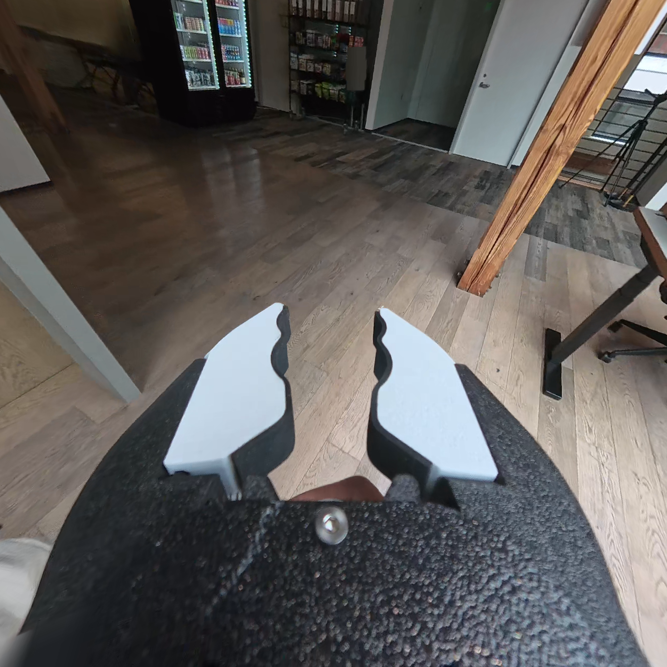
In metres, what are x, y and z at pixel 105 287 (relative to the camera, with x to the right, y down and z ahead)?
(-1.405, -0.283, 1.722)

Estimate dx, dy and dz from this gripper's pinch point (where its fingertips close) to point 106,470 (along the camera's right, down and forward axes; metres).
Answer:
(-0.047, 0.041, -0.083)

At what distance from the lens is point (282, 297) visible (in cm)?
182.4

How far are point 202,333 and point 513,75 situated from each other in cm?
546.9

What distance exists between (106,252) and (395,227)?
2.348 m

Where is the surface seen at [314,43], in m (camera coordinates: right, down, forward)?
(-0.307, -4.618, 4.458)

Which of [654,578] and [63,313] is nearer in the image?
[63,313]

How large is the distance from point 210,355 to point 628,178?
6.199m

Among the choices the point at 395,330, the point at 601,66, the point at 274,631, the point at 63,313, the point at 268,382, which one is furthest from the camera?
the point at 601,66

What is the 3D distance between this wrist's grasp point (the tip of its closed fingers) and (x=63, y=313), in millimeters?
1108

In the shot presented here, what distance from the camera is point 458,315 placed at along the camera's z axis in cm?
187.0

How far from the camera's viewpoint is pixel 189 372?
3.34 inches

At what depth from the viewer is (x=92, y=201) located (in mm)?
2433

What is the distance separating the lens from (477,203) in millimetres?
3315

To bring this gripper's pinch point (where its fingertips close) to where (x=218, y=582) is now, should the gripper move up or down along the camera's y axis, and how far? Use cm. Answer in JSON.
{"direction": "down", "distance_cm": 4.9}

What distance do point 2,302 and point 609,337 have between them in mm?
3089

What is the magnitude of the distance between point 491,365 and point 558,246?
2007 mm

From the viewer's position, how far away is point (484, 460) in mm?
64

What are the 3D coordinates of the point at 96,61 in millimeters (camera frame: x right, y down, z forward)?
(-3906, -4485, 4617)

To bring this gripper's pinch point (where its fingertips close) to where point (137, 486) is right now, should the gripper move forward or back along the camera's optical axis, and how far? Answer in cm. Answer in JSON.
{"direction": "back", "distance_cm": 8.6}

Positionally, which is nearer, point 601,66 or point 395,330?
point 395,330

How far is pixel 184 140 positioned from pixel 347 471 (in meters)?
4.710

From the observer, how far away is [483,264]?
6.182ft

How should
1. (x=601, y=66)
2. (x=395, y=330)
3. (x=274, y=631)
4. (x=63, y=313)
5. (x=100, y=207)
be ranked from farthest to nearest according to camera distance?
(x=100, y=207)
(x=601, y=66)
(x=63, y=313)
(x=395, y=330)
(x=274, y=631)

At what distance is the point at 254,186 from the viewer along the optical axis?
3.019 m

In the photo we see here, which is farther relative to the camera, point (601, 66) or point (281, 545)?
point (601, 66)

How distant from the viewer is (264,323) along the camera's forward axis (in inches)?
4.26
